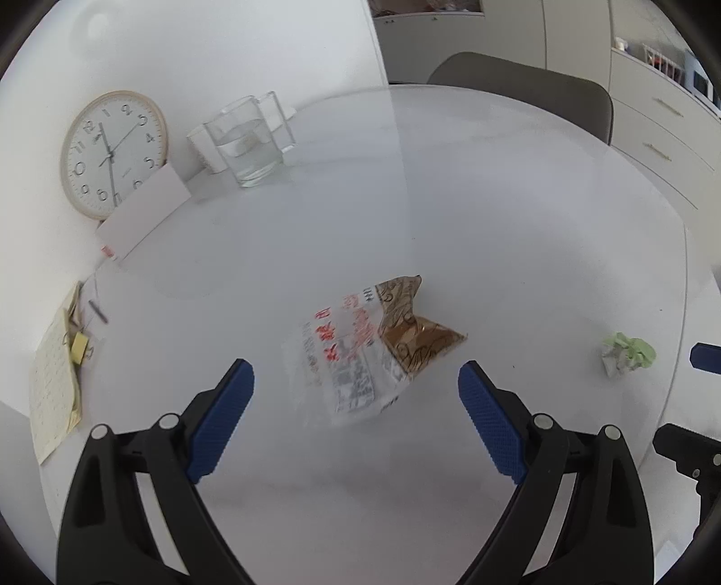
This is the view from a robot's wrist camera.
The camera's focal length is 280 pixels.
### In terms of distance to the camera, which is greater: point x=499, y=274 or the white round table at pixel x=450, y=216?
The white round table at pixel x=450, y=216

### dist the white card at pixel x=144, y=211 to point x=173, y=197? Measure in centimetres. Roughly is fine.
6 centimetres

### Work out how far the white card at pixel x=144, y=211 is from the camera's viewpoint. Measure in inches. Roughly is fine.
15 inches

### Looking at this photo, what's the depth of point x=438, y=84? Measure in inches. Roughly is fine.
20 inches

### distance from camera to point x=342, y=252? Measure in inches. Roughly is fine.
10 inches

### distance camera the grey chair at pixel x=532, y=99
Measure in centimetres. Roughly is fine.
37 centimetres

